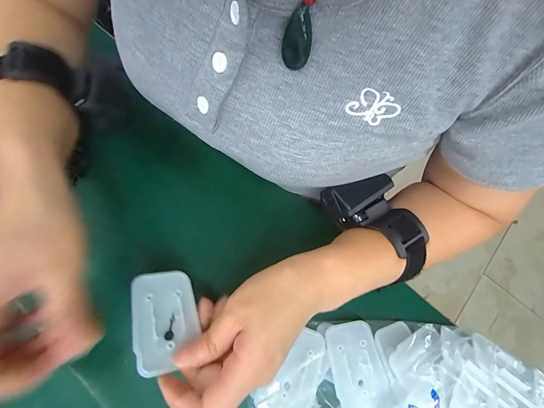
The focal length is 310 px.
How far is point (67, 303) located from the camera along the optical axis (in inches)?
6.83

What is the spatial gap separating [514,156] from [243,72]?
0.18m

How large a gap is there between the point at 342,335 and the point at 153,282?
0.16 meters

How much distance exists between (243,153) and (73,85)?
6.19 inches

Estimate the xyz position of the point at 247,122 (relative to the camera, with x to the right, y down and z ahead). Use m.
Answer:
(-0.016, -0.055, 0.206)

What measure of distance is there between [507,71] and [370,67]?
68 millimetres

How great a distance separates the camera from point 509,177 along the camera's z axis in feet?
0.69

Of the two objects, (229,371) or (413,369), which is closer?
(229,371)

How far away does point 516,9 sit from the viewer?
0.14 meters

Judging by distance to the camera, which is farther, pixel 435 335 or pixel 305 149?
pixel 435 335

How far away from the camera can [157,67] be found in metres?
0.21

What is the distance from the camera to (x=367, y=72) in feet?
0.54

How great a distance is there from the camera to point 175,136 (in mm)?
314

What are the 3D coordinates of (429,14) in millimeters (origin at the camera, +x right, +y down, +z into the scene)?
(71, -85, 139)

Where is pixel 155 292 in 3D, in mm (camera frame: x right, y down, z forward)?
(-87, 66, 231)

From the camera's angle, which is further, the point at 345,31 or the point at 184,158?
the point at 184,158

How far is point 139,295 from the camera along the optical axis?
225mm

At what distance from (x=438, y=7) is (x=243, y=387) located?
0.22 meters

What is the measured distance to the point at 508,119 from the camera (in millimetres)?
174

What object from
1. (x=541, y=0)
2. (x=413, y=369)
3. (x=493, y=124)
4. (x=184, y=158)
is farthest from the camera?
(x=184, y=158)

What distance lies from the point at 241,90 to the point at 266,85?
18 mm

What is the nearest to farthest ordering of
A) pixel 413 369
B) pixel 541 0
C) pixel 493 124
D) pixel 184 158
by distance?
pixel 541 0 < pixel 493 124 < pixel 413 369 < pixel 184 158

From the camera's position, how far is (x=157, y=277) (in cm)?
23.7
